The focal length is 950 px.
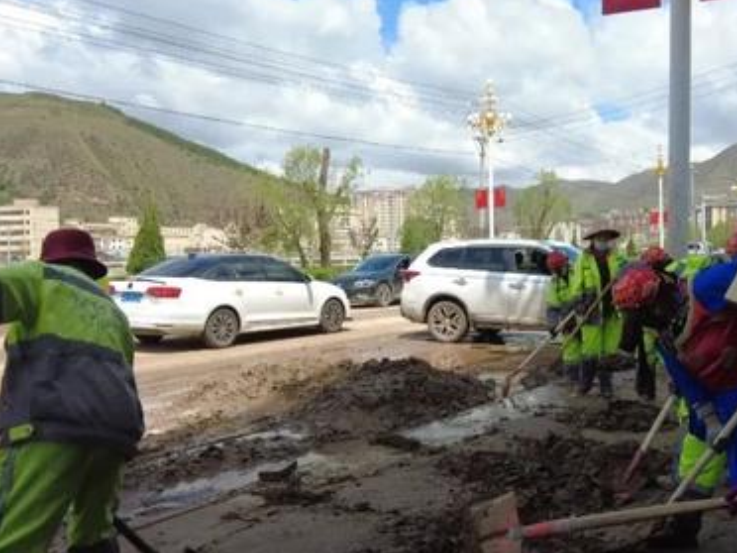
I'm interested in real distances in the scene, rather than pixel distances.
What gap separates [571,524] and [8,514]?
5.75 feet

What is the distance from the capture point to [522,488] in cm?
569

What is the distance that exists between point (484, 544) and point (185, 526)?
2406 mm

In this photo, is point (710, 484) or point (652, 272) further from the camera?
point (652, 272)

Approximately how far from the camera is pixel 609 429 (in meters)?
7.66

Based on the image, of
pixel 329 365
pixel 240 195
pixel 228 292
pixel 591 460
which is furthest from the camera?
pixel 240 195

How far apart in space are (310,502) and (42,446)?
279cm

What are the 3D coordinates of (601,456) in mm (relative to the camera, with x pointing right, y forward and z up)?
(1589, 6405, -1230)

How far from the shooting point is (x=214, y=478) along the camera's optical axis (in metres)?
6.57

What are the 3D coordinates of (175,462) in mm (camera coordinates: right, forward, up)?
(-1382, 6991, -1343)

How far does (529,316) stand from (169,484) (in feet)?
29.3

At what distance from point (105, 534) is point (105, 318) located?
768mm

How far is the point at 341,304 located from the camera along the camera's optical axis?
1741cm

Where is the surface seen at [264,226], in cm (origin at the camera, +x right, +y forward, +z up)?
(-569, 5342, 274)

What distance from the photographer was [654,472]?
6048mm

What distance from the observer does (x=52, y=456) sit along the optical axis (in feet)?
10.1

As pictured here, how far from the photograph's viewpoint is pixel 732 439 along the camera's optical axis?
414 centimetres

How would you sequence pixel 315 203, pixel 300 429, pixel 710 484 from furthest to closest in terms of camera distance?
1. pixel 315 203
2. pixel 300 429
3. pixel 710 484

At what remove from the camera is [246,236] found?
53.9 metres

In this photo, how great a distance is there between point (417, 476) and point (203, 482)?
1.44 metres

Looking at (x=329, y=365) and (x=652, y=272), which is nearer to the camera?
(x=652, y=272)

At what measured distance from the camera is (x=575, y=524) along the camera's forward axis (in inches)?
118
